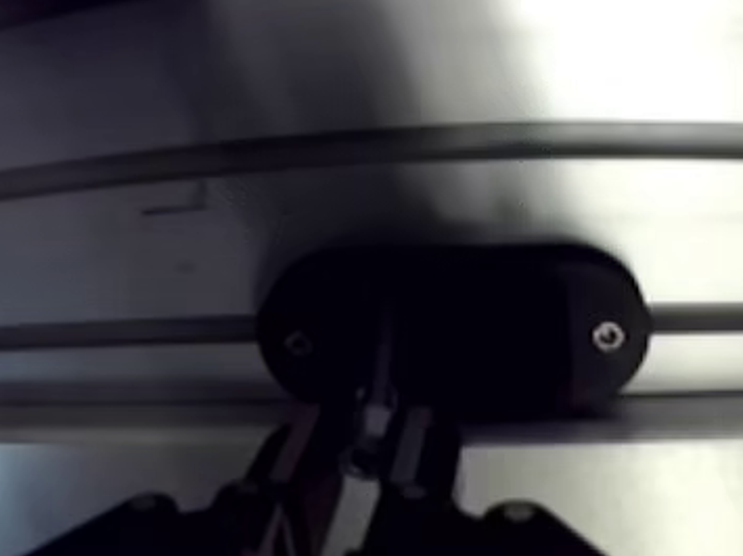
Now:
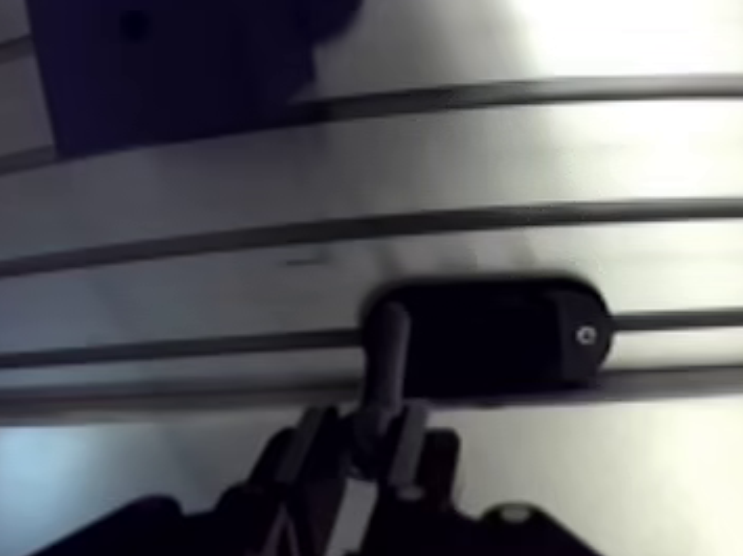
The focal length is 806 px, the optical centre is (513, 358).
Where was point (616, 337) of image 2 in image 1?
[652, 341]
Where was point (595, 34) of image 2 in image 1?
out of view
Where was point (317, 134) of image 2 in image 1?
[196, 5]
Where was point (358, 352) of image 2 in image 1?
[255, 350]
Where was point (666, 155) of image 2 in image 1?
[740, 56]
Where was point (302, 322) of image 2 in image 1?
[173, 303]
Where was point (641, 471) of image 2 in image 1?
[671, 541]
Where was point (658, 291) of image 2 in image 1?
[714, 272]
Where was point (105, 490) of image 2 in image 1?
out of view
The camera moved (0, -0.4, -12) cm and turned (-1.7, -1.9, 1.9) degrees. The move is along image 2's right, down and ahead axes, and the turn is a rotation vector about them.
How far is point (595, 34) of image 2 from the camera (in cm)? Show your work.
Match in image 1: out of view, so can't triangulate
Depth ≈ 27.5 cm
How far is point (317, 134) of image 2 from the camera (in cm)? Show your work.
Match in image 1: (196, 5)
Lens distortion: too large to triangulate
Depth ≈ 29.6 cm
